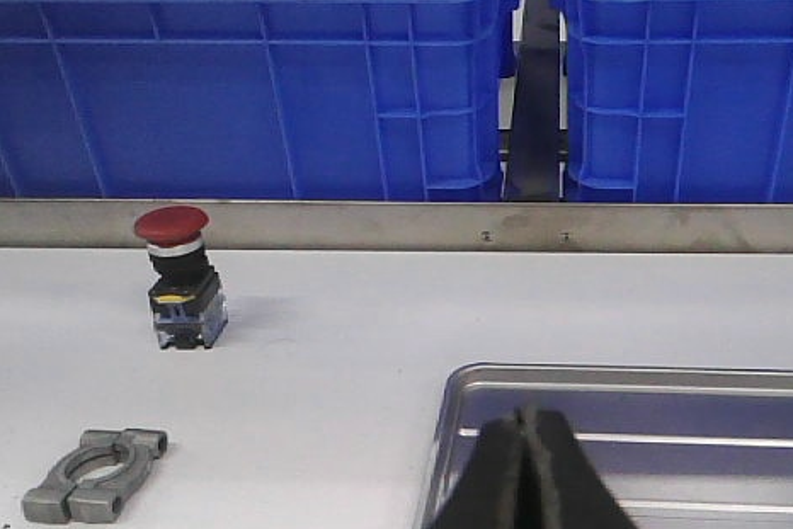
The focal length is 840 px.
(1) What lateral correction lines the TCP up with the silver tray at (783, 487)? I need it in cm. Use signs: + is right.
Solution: +11.7
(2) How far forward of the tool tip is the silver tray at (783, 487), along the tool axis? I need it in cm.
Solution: 21.5
